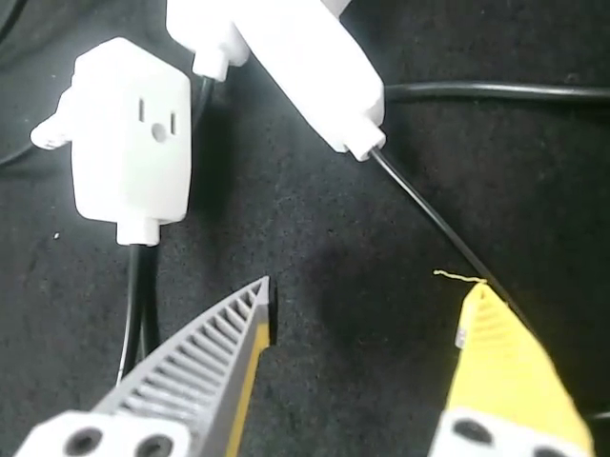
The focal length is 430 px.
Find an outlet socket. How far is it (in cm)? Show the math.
Location: (134, 133)
Edge pixels: (82, 215), (174, 67)
Size in the image = sqrt((174 - 82)^2 + (215 - 67)^2) = 174 px
True size ≈ 5.2 cm
Distance = focal length * true size / size in the image = 430 * 5.2 / 174 = 12.9 cm
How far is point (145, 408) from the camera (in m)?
0.08
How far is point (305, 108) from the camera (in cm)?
12.0
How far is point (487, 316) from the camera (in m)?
0.10
